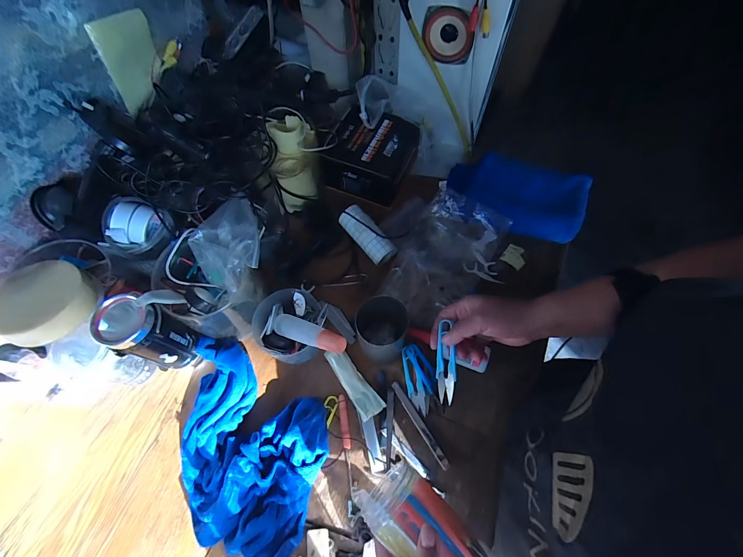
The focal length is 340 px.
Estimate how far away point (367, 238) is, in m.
0.54
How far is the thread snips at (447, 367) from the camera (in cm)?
40.6
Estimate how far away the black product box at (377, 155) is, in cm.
61.1
